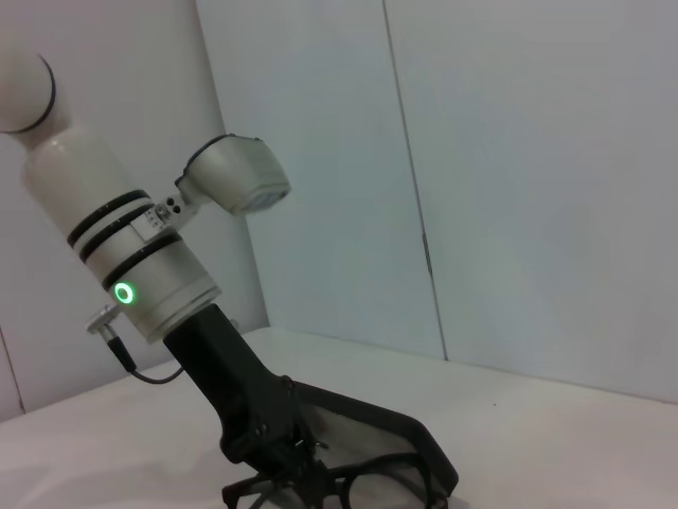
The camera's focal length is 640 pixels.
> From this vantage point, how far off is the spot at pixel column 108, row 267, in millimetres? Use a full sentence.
The z-distance from the camera to the spot at pixel column 108, row 267 is 422 millimetres.
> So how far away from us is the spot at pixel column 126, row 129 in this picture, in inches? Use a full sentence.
The spot at pixel column 126, row 129 has a depth from the camera of 38.7 inches.
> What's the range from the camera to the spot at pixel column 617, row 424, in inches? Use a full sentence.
The distance from the camera to the spot at pixel column 617, row 424 is 21.3 inches.
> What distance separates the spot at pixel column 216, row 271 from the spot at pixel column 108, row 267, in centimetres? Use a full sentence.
In the real scene, the spot at pixel column 216, row 271 and the spot at pixel column 108, row 267 are separated by 64.5 centimetres, point to point.
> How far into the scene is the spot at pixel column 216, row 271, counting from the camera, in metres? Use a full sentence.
Looking through the camera, the spot at pixel column 216, row 271 is about 1.063 metres away.
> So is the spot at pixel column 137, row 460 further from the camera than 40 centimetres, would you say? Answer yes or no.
yes
